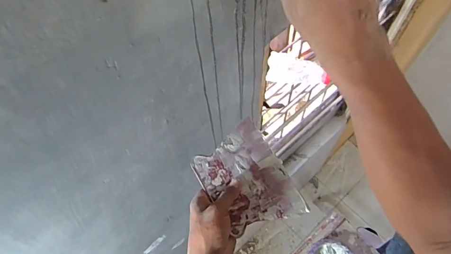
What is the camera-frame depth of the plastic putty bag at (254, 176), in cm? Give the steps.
Edges: (243, 120), (300, 215)
Physical size across the line of sight ≈ 16.9 cm
Apparent size = √((300 - 243)² + (215 - 120)²) = 111 px
Focal length ≈ 340 px
Depth = focal length × physical size / apparent size = 340 × 16.9 / 111 = 51.8 cm
